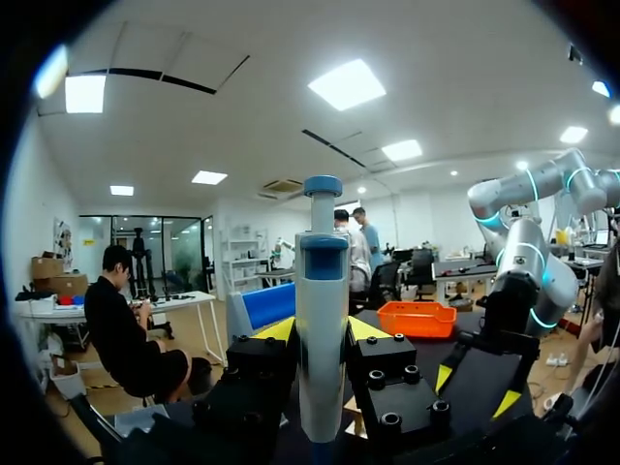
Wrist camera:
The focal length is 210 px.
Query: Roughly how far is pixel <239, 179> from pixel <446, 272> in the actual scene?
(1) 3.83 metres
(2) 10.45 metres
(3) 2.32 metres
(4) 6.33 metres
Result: (1)
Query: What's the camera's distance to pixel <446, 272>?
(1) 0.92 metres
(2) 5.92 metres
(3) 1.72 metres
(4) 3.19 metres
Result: (3)
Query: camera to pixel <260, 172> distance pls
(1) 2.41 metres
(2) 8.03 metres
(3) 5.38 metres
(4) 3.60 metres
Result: (4)
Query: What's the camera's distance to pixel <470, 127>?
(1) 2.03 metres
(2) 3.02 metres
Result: (1)
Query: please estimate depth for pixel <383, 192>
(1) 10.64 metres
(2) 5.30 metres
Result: (2)
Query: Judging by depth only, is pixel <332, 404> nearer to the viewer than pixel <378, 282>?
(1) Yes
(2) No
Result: (1)
